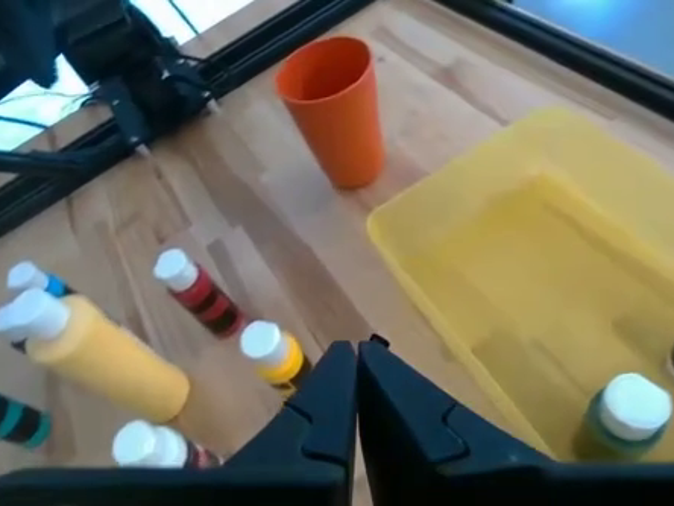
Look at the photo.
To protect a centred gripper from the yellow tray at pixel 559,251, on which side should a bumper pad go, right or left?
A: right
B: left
A
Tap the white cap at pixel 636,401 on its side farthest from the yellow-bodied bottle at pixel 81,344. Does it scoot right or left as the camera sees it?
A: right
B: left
B
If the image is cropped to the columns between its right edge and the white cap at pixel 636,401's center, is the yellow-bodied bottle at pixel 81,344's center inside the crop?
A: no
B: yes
A
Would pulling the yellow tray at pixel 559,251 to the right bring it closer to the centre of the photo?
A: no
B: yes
A
